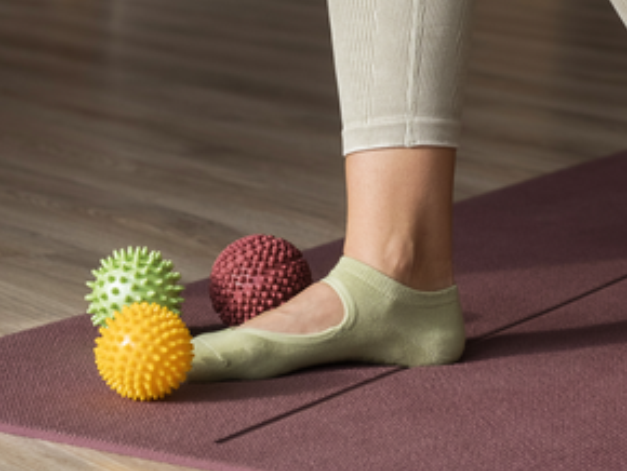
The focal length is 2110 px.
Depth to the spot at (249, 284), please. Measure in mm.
Depth: 1741 mm.
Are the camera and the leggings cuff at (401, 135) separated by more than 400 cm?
Nope
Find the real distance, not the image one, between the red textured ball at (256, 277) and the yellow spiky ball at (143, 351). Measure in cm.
Estimated: 19.8 cm.
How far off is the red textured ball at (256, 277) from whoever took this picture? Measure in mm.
Maybe 1743 mm.
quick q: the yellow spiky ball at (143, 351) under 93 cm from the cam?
Nope
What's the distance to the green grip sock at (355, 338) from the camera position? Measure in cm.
Roughly 167.0 cm from the viewpoint.
